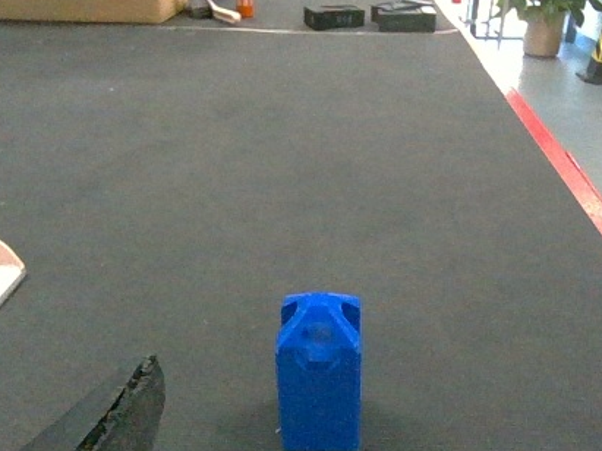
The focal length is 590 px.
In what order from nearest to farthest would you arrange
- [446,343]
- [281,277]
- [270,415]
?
[270,415], [446,343], [281,277]

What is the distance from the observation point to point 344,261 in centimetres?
51.8

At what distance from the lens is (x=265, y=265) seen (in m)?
0.515

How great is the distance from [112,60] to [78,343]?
0.855 m

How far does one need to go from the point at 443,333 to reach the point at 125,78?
0.817 metres

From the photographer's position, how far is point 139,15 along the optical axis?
145.8cm

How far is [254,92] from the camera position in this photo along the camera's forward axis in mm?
980

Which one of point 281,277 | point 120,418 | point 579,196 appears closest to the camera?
point 120,418

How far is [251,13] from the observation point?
1551 mm

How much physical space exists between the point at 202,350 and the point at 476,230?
11.73 inches

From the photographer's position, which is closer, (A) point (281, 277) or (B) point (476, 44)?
(A) point (281, 277)

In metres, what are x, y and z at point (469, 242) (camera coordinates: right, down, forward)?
(0.160, 0.016, 0.548)

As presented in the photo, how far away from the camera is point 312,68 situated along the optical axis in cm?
110.1

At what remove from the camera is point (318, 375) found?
305 millimetres

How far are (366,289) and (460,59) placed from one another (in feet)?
2.653

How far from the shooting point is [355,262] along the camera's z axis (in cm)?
51.6

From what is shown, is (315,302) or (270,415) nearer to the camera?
(315,302)

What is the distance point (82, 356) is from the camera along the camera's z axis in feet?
1.378

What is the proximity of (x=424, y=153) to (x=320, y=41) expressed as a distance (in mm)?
636

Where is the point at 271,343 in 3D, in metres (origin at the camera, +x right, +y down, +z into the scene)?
(-0.021, 0.085, 0.423)

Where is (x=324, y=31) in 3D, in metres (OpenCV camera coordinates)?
(0.057, -0.456, 1.390)

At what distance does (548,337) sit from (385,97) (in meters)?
0.609
